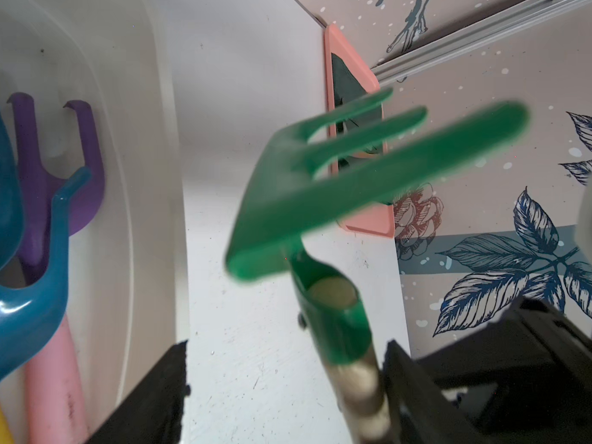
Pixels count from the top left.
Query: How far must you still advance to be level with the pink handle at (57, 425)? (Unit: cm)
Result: 1.8 centimeters
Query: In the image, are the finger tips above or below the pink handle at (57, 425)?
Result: above
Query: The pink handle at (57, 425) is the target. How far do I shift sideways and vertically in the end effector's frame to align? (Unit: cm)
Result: left by 11.7 centimeters, then down by 7.9 centimeters
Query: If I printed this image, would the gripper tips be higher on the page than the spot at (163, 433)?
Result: yes
